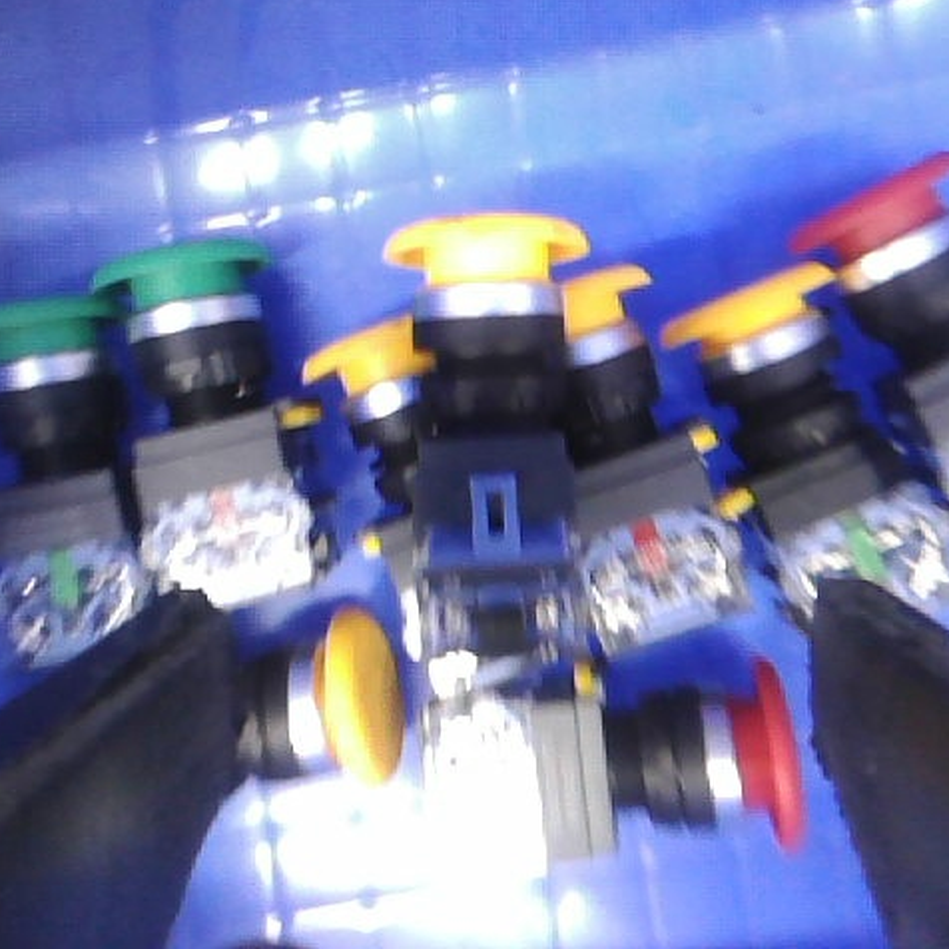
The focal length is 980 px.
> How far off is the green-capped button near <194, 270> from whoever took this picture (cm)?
21.0 cm.
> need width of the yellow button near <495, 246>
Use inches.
0.5 in.
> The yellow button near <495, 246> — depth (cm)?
17.7 cm.
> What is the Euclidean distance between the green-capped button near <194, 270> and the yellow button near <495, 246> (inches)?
2.9 in.
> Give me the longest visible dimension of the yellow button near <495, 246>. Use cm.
3.8 cm.
